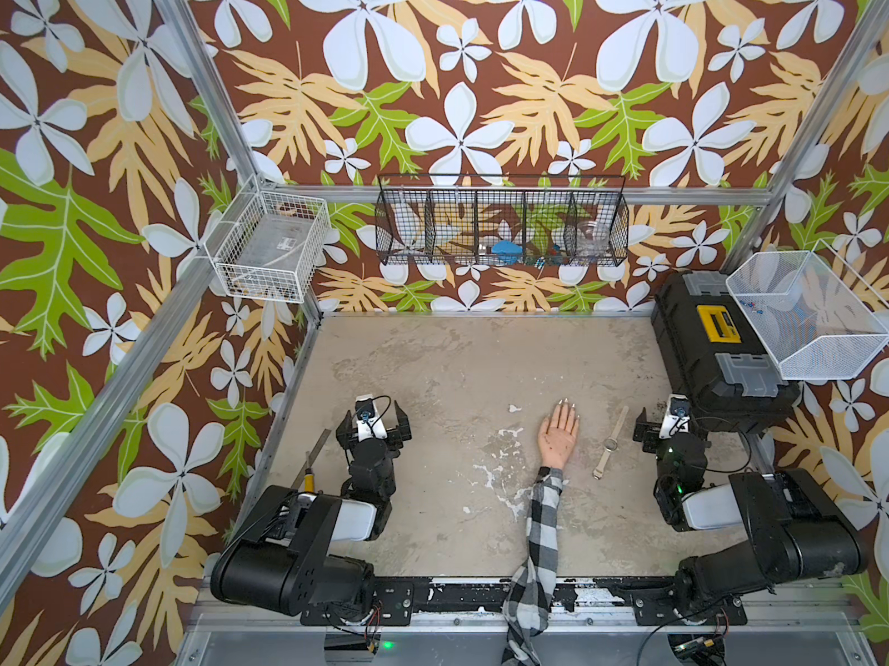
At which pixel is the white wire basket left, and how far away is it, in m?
(267, 247), 0.866 m
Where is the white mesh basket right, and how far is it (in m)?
(815, 318), 0.835 m
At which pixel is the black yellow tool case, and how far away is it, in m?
(723, 377), 0.869 m
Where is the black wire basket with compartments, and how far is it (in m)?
(462, 220), 1.001 m
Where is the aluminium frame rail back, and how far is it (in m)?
(364, 188), 0.949 m
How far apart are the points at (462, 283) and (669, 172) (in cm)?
59.6
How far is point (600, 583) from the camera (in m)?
0.79
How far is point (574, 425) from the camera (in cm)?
97.3
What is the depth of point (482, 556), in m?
0.82
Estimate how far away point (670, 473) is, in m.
0.72
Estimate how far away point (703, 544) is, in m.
0.83
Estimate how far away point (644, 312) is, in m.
1.26
